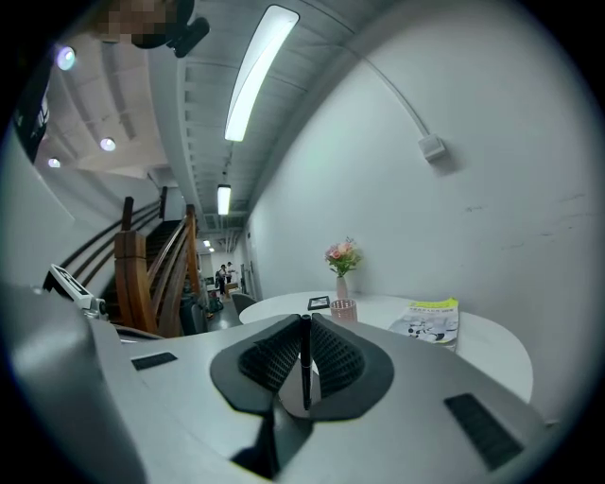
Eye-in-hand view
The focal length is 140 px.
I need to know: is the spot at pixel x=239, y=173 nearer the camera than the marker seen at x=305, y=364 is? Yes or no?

No

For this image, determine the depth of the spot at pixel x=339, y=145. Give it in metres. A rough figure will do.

Roughly 0.82 m from the viewpoint.

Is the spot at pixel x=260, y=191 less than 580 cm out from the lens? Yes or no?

Yes

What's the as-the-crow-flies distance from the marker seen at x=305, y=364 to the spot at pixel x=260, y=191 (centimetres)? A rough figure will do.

Close to 264 cm.

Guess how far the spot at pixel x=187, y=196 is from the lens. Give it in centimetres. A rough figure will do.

Somewhere near 217 cm.

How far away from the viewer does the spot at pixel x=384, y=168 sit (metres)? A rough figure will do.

Maybe 0.61 m.

